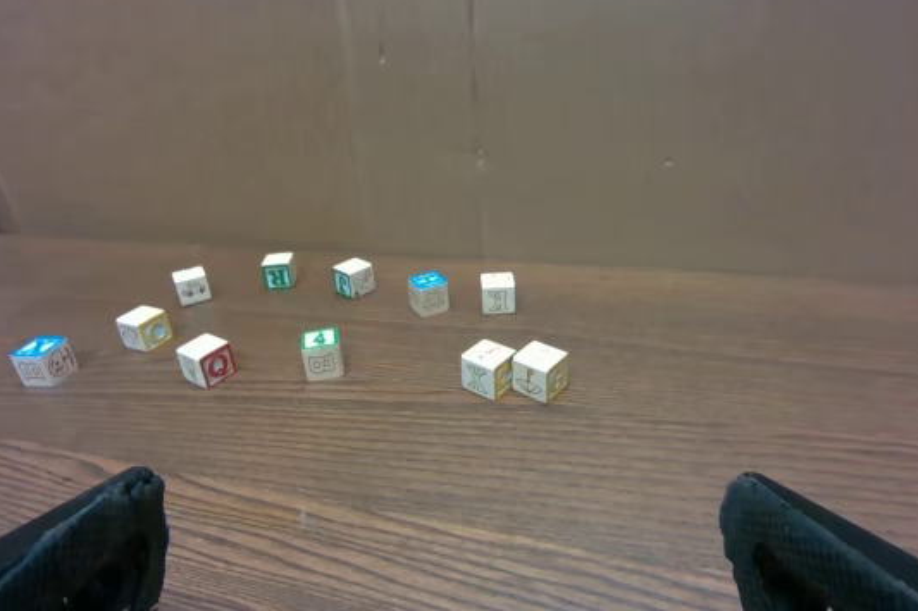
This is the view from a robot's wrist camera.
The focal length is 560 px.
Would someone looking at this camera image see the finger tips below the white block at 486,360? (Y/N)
Y
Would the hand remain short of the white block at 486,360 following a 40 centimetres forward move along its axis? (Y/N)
N
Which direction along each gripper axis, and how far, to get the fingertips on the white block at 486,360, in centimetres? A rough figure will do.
2 centimetres right, 14 centimetres down, 28 centimetres forward
